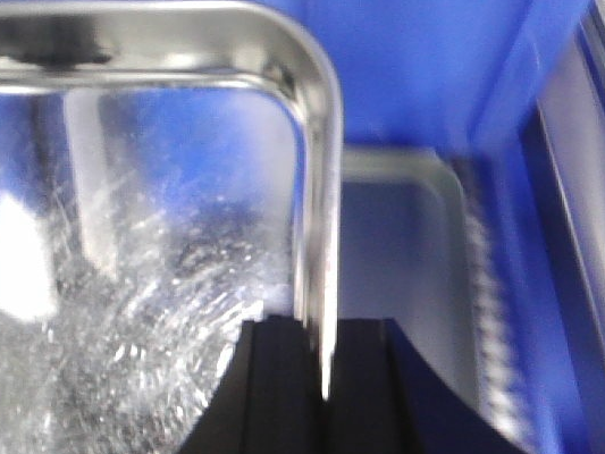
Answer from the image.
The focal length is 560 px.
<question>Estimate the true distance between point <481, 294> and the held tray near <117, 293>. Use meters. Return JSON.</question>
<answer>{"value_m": 0.24}</answer>
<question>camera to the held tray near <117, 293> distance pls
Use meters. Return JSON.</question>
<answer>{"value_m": 0.17}</answer>
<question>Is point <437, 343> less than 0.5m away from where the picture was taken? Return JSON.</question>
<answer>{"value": true}</answer>
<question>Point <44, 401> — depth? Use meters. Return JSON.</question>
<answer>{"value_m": 0.17}</answer>
